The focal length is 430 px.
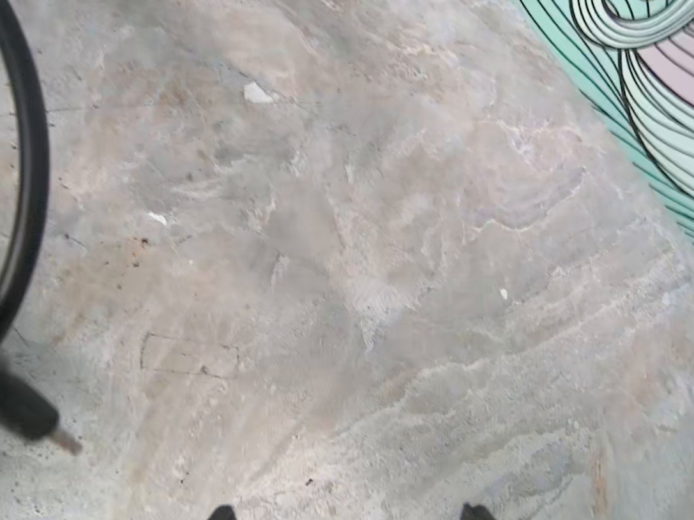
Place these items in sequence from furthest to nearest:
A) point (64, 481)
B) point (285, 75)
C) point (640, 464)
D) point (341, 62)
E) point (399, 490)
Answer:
point (640, 464) > point (341, 62) > point (285, 75) > point (399, 490) > point (64, 481)

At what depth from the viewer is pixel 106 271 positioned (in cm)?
25.1

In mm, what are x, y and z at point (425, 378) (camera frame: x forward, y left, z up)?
(318, -59, -83)

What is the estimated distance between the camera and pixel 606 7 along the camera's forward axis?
443mm

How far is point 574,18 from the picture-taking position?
0.464 meters

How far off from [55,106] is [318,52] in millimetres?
188

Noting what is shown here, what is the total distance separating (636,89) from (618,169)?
0.255 feet

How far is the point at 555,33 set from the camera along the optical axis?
476 millimetres

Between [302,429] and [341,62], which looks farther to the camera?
[341,62]

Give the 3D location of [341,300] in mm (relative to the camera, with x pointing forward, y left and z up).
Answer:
(306, 3, -28)

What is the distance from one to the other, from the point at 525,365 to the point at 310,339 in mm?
190

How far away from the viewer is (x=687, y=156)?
18.50 inches

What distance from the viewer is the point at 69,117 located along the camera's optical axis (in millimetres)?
264

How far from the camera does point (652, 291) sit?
1.476ft

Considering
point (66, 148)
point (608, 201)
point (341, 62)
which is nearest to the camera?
point (66, 148)

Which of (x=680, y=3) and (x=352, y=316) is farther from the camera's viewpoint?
(x=680, y=3)

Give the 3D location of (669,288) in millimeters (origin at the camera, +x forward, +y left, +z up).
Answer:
(462, -346, -30)

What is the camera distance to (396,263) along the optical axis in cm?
33.2

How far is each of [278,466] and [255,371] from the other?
0.185 ft

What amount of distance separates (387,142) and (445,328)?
0.148 meters

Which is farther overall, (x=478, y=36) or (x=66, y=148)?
(x=478, y=36)

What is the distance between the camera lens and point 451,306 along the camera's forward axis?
0.343m

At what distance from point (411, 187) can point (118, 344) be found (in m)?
0.237
